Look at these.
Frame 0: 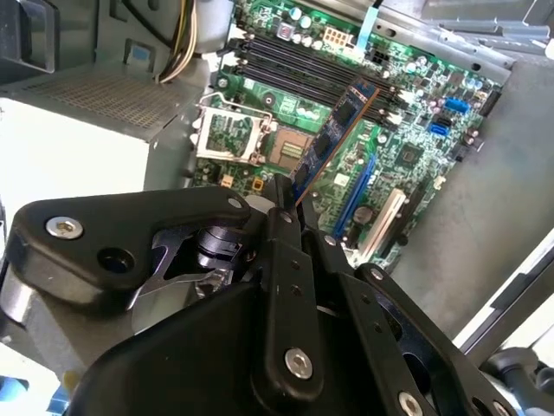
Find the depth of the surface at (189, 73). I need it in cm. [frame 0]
30.8 centimetres.
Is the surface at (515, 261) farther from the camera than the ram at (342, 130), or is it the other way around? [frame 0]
The surface at (515, 261).
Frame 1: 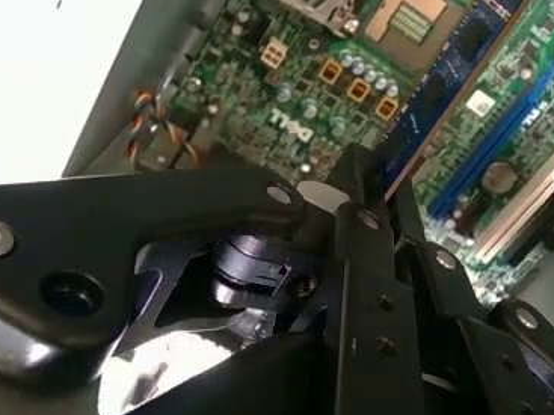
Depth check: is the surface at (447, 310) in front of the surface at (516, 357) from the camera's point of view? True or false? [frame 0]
True.
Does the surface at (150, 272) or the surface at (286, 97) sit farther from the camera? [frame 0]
The surface at (286, 97).
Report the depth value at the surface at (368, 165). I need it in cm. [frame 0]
32.9 centimetres.
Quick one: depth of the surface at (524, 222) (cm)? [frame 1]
34.4 centimetres.
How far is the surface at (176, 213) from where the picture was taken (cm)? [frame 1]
9.9 centimetres.
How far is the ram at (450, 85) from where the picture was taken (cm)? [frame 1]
13.0 centimetres.
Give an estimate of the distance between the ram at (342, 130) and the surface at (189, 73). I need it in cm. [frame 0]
22.2 centimetres.
